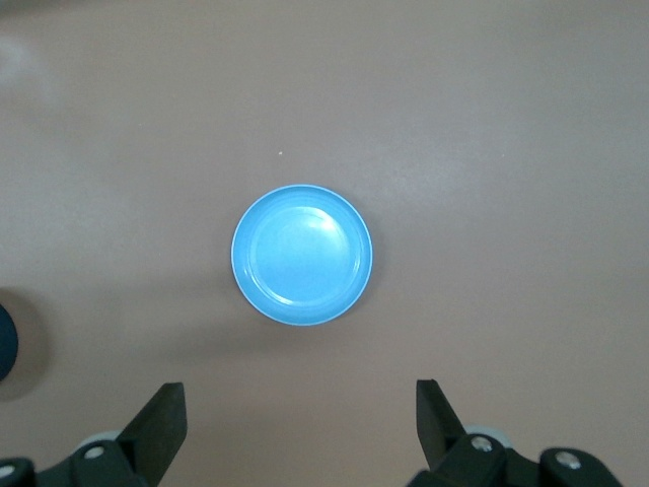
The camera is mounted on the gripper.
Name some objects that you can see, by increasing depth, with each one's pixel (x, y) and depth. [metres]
- blue plate: [301, 255], 0.565 m
- dark blue round object: [8, 334], 0.582 m

